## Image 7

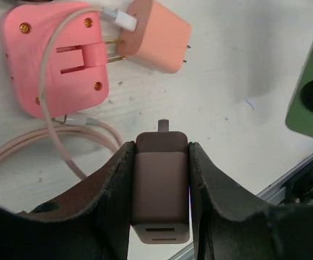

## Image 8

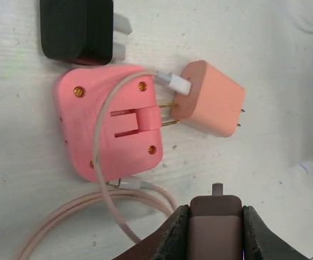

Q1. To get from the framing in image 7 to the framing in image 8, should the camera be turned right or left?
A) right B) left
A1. B) left

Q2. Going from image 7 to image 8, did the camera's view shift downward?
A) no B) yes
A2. A) no

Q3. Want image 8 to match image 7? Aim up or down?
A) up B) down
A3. B) down

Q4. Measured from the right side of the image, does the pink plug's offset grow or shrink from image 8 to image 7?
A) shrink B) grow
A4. B) grow

